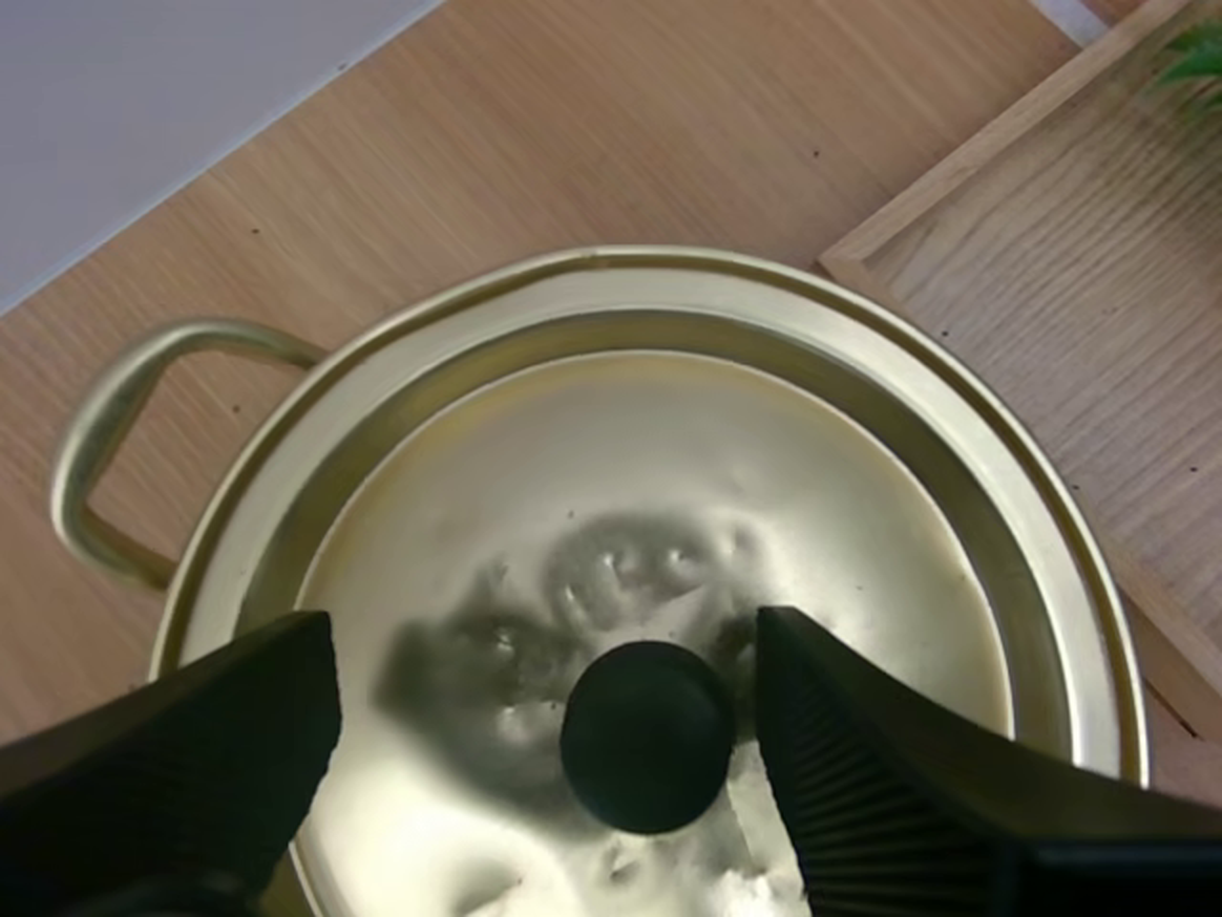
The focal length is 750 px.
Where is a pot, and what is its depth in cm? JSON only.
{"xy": [592, 449], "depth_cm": 13.8}
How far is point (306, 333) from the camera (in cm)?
21.9
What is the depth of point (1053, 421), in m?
0.201
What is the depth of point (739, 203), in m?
0.224
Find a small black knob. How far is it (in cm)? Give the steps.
Location: (646, 736)
Edge pixels: (566, 718), (730, 755)
Apparent size = sqrt((730 - 566)**2 + (755 - 718)**2) = 168 px
Real size ~ 2.4 cm
Distance from the camera = focal length * real size / apparent size = 750 * 2.4 / 168 = 10.7 cm
